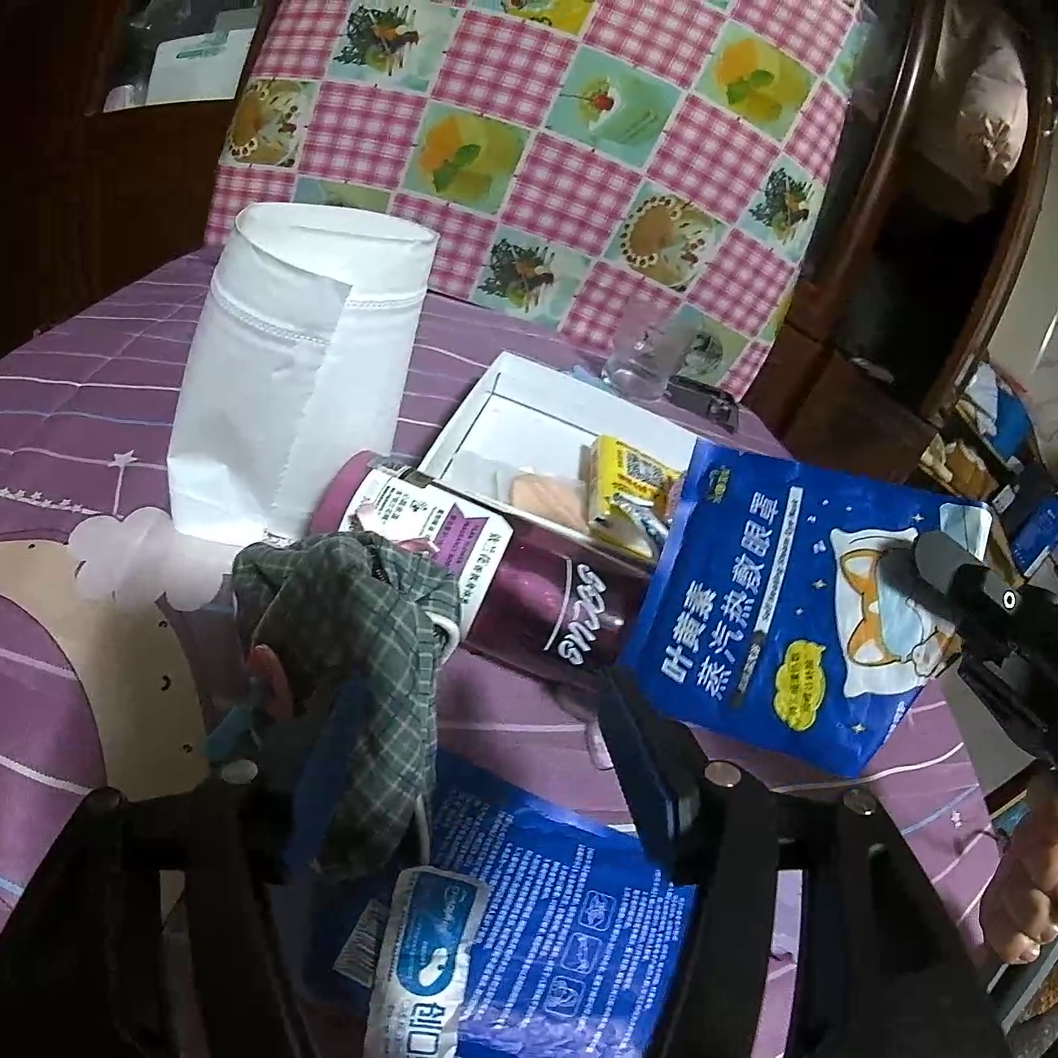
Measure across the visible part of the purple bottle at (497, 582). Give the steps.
Actual size ≈ 12.1 cm
Endpoints: (320, 501), (621, 640)
Size in the image = √((621 − 320)² + (640 − 501)²) = 332 px
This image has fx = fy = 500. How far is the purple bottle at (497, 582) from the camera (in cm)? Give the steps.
Distance = focal length × actual size ÷ size in the image = 500 × 12.1 ÷ 332 = 18.2 cm
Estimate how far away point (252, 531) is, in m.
0.21
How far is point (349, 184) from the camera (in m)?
0.45
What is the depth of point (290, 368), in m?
0.16
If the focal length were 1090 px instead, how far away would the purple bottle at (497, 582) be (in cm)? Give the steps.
Distance = focal length × actual size ÷ size in the image = 1090 × 12.1 ÷ 332 = 39.7 cm
